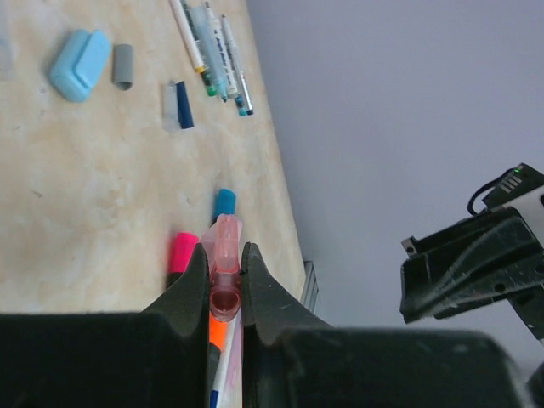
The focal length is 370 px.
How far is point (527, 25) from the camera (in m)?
0.550
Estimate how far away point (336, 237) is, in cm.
76.6
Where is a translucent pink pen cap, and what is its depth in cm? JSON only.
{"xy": [224, 268], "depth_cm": 14.1}
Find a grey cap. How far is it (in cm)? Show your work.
Position in the image: (121, 78)
Endpoints: (122, 44), (122, 89)
Span in pixels = 89 − 44 = 45 px
Actual span ≈ 3.1 cm
Depth = focal length × actual span ÷ span in pixels = 370 × 3.1 ÷ 45 = 25.5 cm
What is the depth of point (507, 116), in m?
0.597
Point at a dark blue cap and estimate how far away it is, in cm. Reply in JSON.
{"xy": [227, 193], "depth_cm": 37.9}
